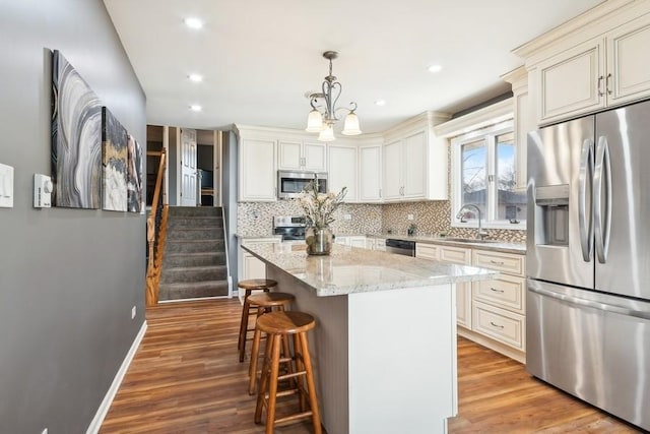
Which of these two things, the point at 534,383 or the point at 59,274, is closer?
the point at 59,274

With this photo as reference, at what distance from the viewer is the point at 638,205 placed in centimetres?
195

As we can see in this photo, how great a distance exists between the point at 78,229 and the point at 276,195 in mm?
3467

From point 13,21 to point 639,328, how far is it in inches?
123

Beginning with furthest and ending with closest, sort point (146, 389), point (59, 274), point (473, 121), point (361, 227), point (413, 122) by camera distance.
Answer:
point (361, 227) > point (413, 122) > point (473, 121) > point (146, 389) > point (59, 274)

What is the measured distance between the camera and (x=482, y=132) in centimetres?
398

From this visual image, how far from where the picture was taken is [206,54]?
9.30ft

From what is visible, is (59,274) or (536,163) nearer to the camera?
(59,274)

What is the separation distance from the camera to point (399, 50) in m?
2.77

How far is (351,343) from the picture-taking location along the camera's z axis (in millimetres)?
1635

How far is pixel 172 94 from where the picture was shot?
3.77 metres

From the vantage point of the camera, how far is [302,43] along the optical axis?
8.71 ft

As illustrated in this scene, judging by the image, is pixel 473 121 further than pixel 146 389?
Yes

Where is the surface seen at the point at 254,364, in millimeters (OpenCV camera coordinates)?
(-491, 1024, 2443)

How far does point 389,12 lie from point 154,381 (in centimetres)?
304

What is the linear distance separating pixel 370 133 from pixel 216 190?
4374mm

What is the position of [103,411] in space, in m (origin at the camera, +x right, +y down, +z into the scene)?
(-1.33, 1.16, 2.11)

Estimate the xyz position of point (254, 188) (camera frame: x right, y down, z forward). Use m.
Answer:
(-1.02, -0.41, 5.07)

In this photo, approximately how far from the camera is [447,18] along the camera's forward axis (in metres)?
2.33

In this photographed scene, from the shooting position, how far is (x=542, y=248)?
249 cm

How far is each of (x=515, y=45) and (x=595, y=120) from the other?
0.90 m

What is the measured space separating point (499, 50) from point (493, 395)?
8.38 ft

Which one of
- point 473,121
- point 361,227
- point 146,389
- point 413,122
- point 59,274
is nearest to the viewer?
point 59,274
